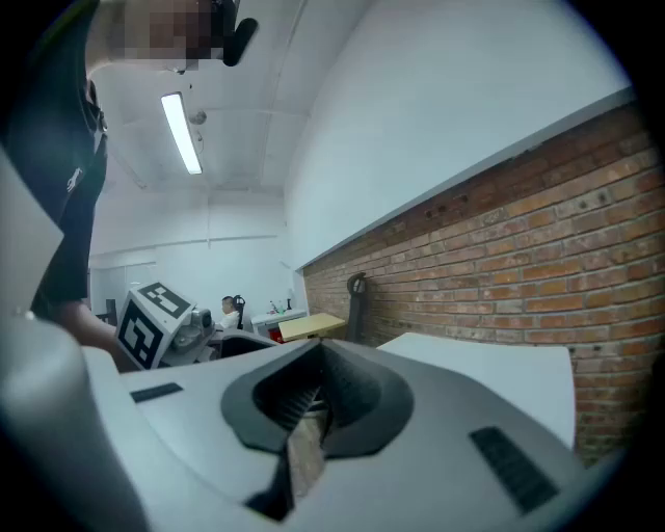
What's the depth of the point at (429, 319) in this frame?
72 cm
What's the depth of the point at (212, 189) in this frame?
234 cm
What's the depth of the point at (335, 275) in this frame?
162 cm
